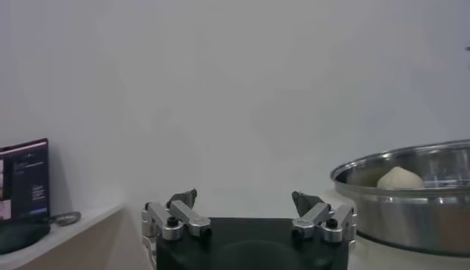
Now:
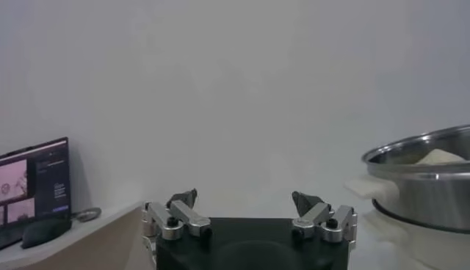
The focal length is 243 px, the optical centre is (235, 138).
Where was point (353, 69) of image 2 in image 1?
[331, 85]
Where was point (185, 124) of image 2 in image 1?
[169, 130]
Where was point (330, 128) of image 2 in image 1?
[308, 140]
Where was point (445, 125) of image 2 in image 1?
[411, 141]
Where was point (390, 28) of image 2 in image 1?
[366, 48]
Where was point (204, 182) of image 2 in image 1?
[186, 187]
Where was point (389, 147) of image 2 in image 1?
[355, 163]
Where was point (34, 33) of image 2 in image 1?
[15, 30]
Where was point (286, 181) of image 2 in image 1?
[264, 189]
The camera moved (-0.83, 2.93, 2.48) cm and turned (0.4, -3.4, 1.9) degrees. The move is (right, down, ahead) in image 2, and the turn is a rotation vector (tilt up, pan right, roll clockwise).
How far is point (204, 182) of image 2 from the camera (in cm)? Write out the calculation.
In image 1: (186, 187)
Lens distortion: small
Corrected for the turn = (186, 187) rotated by (-0.4, 3.4, -1.9) degrees = (202, 190)
Shift in y = 190 − 182 = 8 px, too small to triangulate
Depth ≈ 74.7 cm
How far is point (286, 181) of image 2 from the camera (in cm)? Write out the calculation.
In image 1: (264, 189)
Lens distortion: small
Corrected for the turn = (264, 189) rotated by (-0.4, 3.4, -1.9) degrees = (281, 190)
Shift in y = 190 − 181 = 9 px, too small to triangulate
Depth ≈ 70.7 cm
